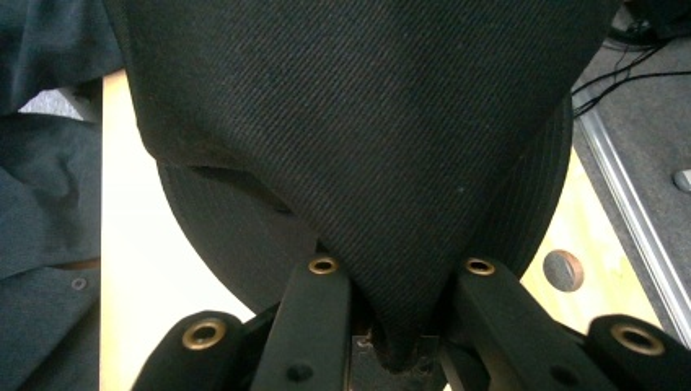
Q1. distance camera the surface at x=525, y=282
Reply in plain English.
A1. In camera coordinates, the surface at x=525, y=282 has a depth of 0.410 meters.

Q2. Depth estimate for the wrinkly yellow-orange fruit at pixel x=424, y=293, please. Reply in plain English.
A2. I don't see any wrinkly yellow-orange fruit in this image.

Q3. Any hat in view? Answer yes or no.
A3. yes

